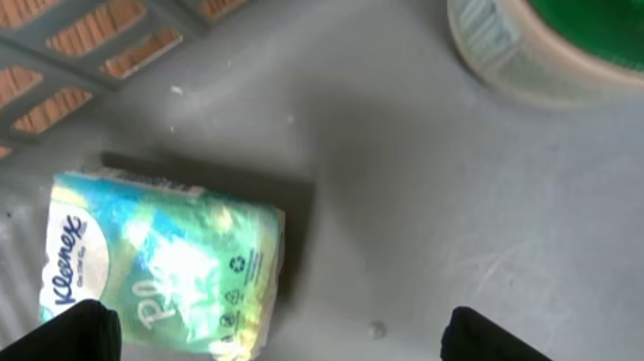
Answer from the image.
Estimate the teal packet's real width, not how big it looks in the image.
The teal packet is approximately 49mm in width.
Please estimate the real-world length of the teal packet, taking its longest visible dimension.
The estimated length of the teal packet is 73mm.
